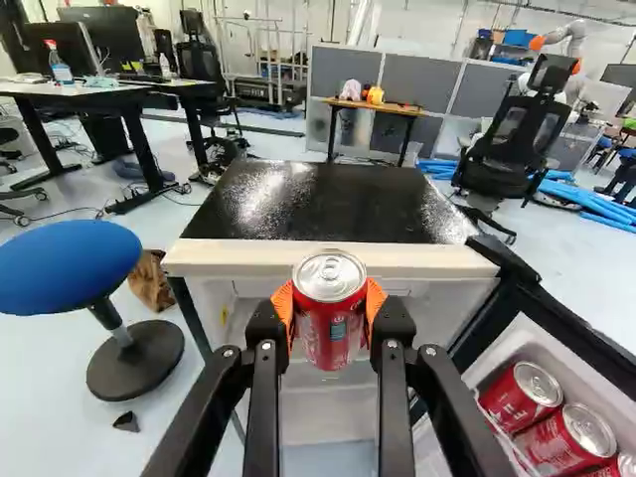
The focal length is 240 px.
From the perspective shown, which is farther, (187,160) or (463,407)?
(187,160)

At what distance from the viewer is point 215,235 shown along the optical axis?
1.071 feet

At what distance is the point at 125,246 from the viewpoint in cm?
62.2

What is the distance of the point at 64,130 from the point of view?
125.82 inches

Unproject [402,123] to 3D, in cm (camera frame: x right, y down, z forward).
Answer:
(90.1, -149.7, 284.0)

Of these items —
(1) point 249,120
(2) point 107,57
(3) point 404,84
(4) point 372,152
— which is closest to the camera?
(2) point 107,57

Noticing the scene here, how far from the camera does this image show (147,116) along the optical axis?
4101 mm

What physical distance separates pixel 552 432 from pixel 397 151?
318.8cm

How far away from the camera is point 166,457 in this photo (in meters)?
0.079

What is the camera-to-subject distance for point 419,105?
8.848 ft

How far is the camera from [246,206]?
39.8 cm

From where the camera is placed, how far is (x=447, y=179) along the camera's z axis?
284.7 cm

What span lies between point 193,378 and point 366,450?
0.666 meters

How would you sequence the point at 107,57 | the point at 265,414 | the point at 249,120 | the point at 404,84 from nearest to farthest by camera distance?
the point at 265,414, the point at 107,57, the point at 404,84, the point at 249,120

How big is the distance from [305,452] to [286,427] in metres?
0.112

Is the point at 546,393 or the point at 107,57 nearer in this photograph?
the point at 546,393

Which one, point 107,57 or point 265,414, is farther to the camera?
point 107,57

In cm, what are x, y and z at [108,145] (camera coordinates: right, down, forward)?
(-239.5, -112.9, 254.9)

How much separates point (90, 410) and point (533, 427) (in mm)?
1204

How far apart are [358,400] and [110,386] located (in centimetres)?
81.9

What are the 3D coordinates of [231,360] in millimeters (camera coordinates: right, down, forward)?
(-48, 56, 119)

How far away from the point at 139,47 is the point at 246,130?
2.307 meters

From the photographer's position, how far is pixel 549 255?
1799mm
